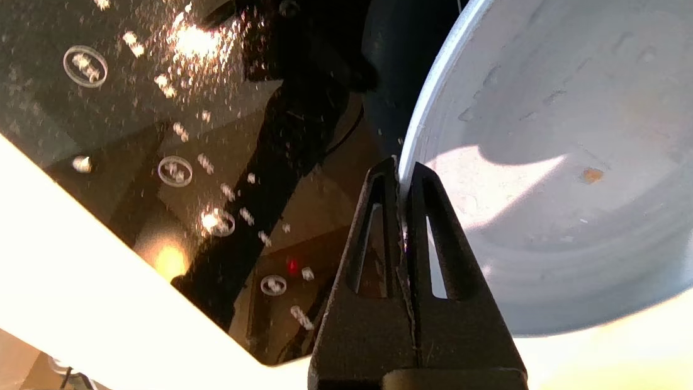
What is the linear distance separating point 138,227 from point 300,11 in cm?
11.4

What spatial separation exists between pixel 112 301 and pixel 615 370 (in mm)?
360

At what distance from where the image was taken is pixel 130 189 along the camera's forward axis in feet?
0.537

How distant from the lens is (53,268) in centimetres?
19.2

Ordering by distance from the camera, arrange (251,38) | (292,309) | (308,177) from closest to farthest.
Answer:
(251,38) < (308,177) < (292,309)

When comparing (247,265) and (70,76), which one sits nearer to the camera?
(70,76)

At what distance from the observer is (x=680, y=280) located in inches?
7.74

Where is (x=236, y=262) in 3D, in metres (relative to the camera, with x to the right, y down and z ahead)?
(-0.052, 0.032, 0.196)

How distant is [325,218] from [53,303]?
0.481 ft

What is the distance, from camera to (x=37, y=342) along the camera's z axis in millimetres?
235

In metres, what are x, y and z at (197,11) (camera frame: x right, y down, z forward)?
(-0.044, -0.055, 0.123)

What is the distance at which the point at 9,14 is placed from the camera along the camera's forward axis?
0.392ft

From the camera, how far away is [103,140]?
0.148 metres

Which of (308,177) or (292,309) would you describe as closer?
(308,177)

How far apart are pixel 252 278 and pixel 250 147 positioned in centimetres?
7.8

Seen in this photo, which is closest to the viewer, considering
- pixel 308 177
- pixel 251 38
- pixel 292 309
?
pixel 251 38

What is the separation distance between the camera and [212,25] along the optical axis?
0.126 m

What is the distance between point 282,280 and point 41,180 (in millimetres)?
109

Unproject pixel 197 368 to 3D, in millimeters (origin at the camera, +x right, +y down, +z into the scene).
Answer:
(-93, 109, 260)

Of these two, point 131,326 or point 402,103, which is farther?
point 131,326

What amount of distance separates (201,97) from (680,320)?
0.333 meters

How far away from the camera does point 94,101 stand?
13.8 cm

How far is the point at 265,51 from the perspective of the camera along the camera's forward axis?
0.133 m
